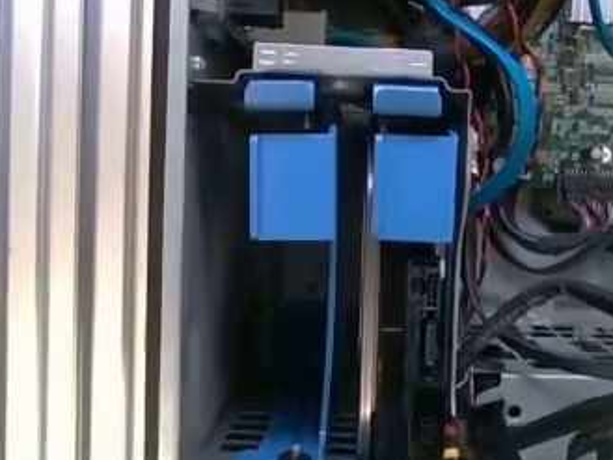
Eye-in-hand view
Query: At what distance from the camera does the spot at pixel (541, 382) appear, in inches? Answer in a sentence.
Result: From where the picture was taken, the spot at pixel (541, 382) is about 9.5 in away.
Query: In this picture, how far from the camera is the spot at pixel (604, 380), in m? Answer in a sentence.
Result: Measured from the camera, the spot at pixel (604, 380) is 0.239 m away.
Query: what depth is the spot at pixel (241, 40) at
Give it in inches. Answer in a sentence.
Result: The z-distance from the camera to the spot at pixel (241, 40) is 8.0 in.
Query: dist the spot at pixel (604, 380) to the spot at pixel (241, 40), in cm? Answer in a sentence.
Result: A string stretched from the spot at pixel (604, 380) to the spot at pixel (241, 40) would measure 16.0 cm.
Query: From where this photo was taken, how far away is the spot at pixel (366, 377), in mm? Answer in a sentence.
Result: Measured from the camera, the spot at pixel (366, 377) is 191 mm away.
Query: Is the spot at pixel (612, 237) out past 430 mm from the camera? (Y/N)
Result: N.
